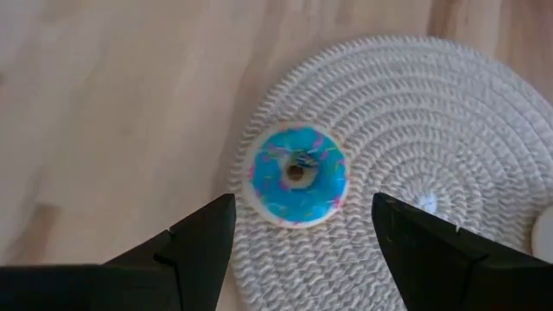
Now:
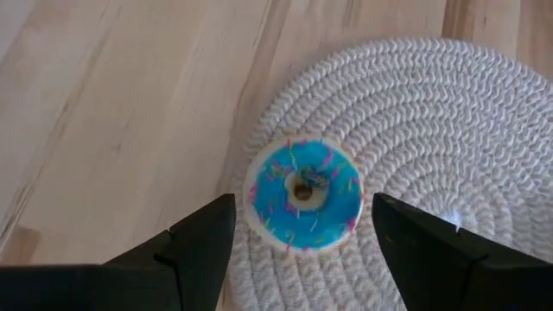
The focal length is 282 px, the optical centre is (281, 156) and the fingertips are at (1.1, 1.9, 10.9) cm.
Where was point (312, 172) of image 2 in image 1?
[303, 155]
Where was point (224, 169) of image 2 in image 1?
[224, 152]
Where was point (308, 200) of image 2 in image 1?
[300, 180]
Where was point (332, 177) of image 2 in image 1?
[321, 159]
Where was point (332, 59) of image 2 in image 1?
[324, 54]
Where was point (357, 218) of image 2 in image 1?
[342, 196]
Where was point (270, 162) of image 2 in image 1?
[267, 146]
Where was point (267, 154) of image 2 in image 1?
[264, 138]
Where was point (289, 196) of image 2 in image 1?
[282, 175]
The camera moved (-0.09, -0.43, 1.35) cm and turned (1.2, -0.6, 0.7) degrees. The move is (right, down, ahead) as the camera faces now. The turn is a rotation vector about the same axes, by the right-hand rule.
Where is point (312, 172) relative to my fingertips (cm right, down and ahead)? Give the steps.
In image 1: (303, 155)
Lens distortion: small
Corrected for the turn = (303, 155) rotated by (-1.2, 0.6, -0.7) degrees = (306, 161)
Parallax in y = 161 - 172 = -11 px
Pixels from centre = 161 - 156 = 5 px
Depth = (focal length * move down - pixels from centre * move ahead) / parallax = (282 * (-0.43) - 5 * 1.35) / (-11) = (-121.26 - 6.75) / (-11) = -128.01 / (-11) = 11.6 cm
Right of the camera = (x - centre x) * depth / focal length = (312 - 281) * 11.6 / 282 = 1.3 cm
Down from the camera = (y - centre y) * depth / focal length = (172 - 156) * 11.6 / 282 = 0.7 cm
Offset = (right, down, depth) - fingertips = (1.3, 0.7, 11.6) - (1.1, 1.9, 10.9) = (0.2, -1.2, 0.7) cm
Between the fingers? maybe
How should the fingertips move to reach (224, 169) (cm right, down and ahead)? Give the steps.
In image 1: (224, 152)
Lens distortion: small
Corrected for the turn = (224, 152) rotated by (-1.2, 0.6, -0.7) degrees = (227, 159)
Parallax in y = 159 - 169 = -10 px
Pixels from centre = 159 - 156 = 3 px
Depth = (focal length * move down - pixels from centre * move ahead) / parallax = (282 * (-0.43) - 3 * 1.35) / (-10) = (-121.26 - 4.05) / (-10) = -125.31 / (-10) = 12.5 cm
Right of the camera = (x - centre x) * depth / focal length = (224 - 281) * 12.5 / 282 = -2.5 cm
Down from the camera = (y - centre y) * depth / focal length = (169 - 156) * 12.5 / 282 = 0.6 cm
Offset = (right, down, depth) - fingertips = (-2.5, 0.6, 12.5) - (1.1, 1.9, 10.9) = (-3.6, -1.3, 1.6) cm
Between the fingers? no
